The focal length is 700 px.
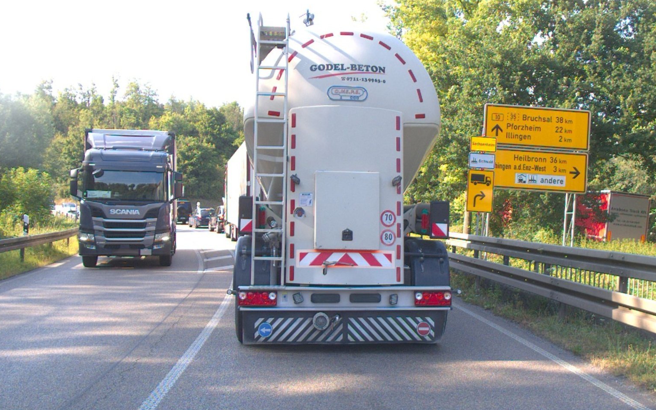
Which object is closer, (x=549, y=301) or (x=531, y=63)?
(x=549, y=301)

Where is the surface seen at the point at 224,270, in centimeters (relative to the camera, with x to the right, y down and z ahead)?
(-281, 170, 1896)

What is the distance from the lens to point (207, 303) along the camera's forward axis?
11.8m

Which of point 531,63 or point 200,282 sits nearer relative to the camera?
point 200,282

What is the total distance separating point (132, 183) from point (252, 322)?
14702 millimetres

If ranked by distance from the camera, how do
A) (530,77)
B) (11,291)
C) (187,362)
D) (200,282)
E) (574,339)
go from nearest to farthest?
(187,362) → (574,339) → (11,291) → (200,282) → (530,77)

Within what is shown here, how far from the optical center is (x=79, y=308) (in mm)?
11363

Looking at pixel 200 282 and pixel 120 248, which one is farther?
pixel 120 248

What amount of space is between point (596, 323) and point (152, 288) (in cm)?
887

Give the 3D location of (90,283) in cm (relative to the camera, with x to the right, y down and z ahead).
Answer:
(-520, 163, 1541)

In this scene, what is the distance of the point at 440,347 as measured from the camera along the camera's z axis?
26.9 ft

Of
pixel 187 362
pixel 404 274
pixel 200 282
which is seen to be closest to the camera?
pixel 187 362

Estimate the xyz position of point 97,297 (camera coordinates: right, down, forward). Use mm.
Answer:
(-4181, 1599, 12798)

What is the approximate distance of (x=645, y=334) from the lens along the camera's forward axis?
857 cm

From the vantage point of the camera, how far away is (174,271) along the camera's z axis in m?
18.4

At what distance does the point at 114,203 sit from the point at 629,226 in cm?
3195

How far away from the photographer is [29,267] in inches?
735

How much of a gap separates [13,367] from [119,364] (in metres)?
1.02

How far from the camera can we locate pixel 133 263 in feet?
69.6

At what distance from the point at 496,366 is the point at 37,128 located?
47518 mm

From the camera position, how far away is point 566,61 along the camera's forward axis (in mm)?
25098

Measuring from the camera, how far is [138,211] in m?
19.6

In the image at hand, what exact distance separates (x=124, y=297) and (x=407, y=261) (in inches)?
263
